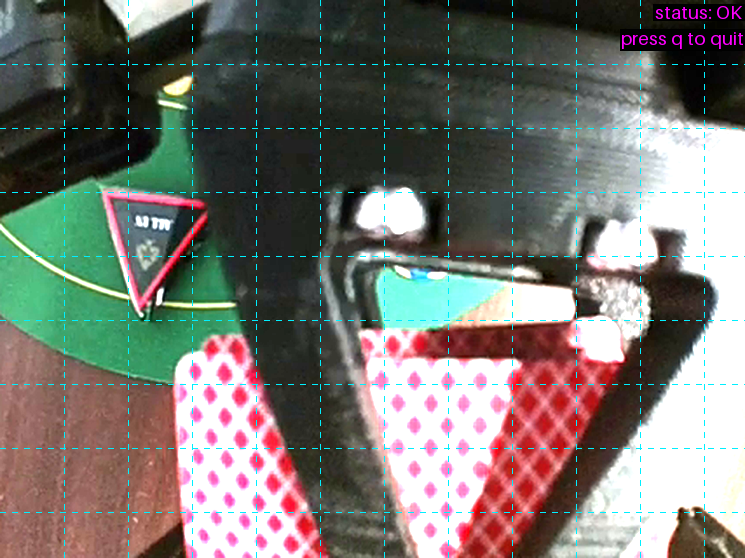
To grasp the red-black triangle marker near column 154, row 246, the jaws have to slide left.
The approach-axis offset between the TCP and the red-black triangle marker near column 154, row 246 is 15.5 centimetres.
